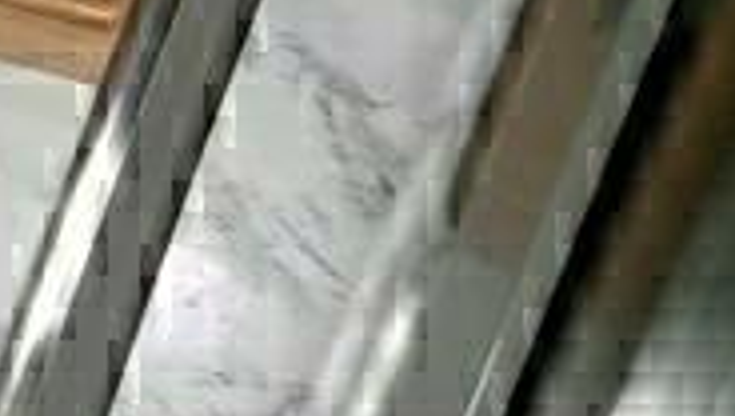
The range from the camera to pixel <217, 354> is thirty-seven centimetres.
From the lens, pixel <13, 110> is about thirty-seven centimetres away.
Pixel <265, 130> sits thirty-seven centimetres from the camera.
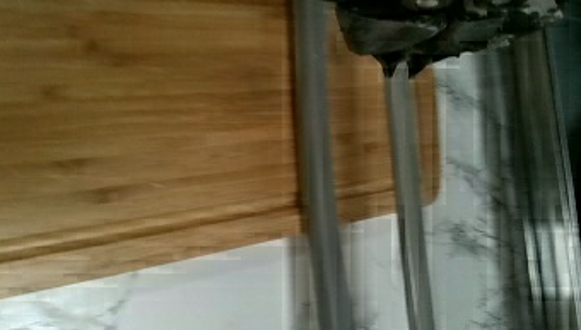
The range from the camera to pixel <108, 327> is twenty-six centimetres.
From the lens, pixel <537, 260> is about thirty-seven centimetres away.
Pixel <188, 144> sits twenty-seven centimetres from the camera.
